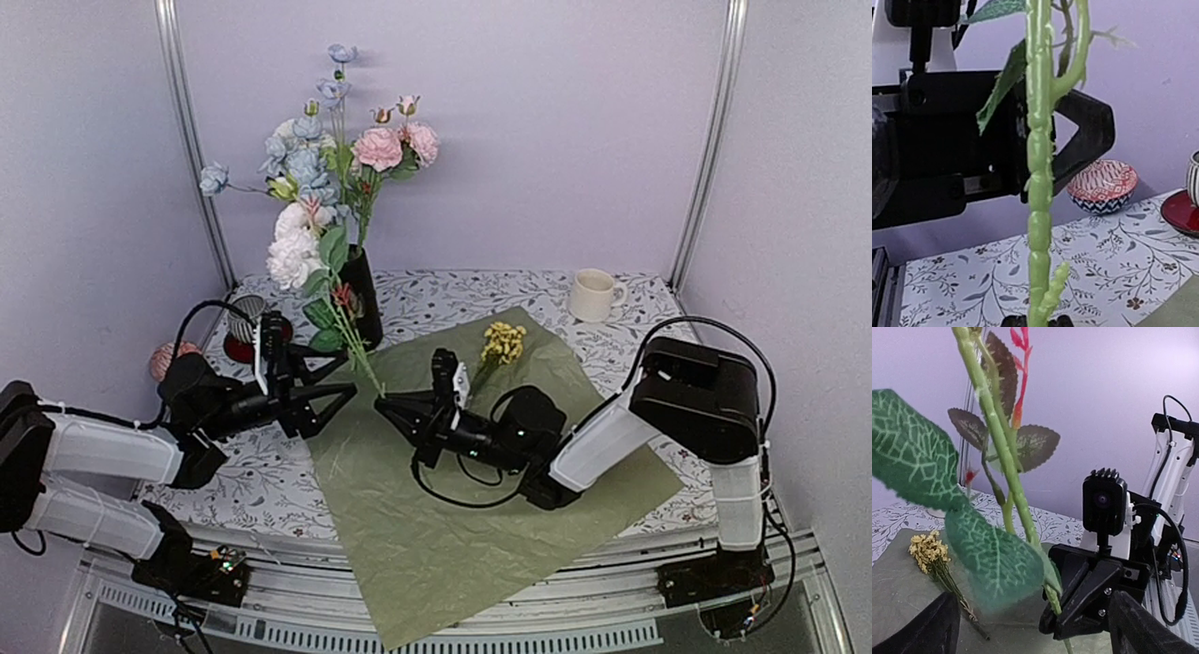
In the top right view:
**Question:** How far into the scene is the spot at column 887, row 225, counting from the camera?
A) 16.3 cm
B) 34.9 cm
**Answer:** A

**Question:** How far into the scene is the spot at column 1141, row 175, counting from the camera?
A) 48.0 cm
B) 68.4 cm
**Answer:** B

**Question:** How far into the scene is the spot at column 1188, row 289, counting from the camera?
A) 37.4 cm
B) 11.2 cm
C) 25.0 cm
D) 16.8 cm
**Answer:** A

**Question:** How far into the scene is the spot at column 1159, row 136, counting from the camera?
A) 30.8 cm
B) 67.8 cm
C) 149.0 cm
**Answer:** B

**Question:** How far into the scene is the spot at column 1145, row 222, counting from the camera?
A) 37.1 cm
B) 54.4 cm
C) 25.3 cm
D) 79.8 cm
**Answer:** B

